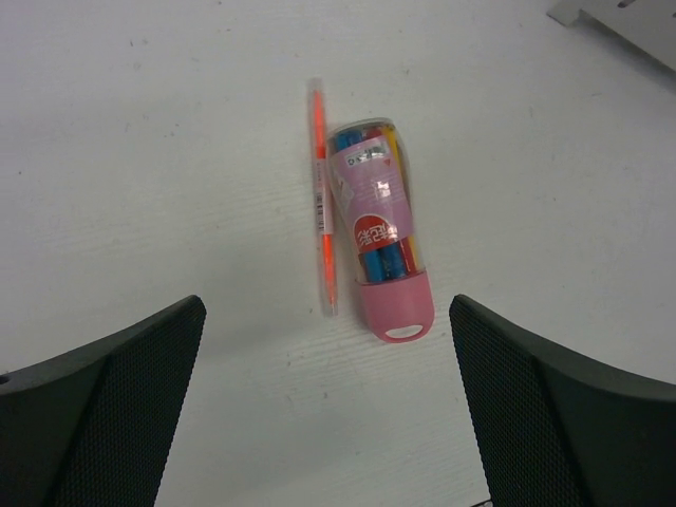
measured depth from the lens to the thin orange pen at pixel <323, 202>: 26.2 centimetres
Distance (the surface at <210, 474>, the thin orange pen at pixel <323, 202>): 18.2 centimetres
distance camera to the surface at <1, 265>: 22.7 centimetres
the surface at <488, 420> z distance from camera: 11.4 centimetres
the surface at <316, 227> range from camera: 26.8 centimetres
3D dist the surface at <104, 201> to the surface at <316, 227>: 12.7 centimetres
